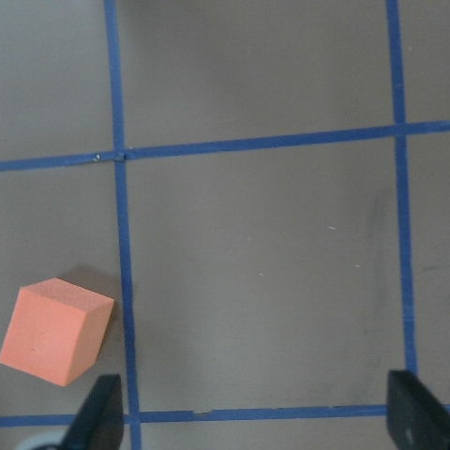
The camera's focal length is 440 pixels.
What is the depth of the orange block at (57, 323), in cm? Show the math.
Physical size ≈ 8.0 cm
Edge pixels: (40, 377), (71, 284)
Apparent size = √((71 − 40)² + (377 − 284)²) = 98 px
Depth = focal length × physical size / apparent size = 440 × 8.0 / 98 = 35.9 cm
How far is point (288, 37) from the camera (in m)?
0.367
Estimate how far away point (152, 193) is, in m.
0.382
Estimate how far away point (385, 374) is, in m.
0.367
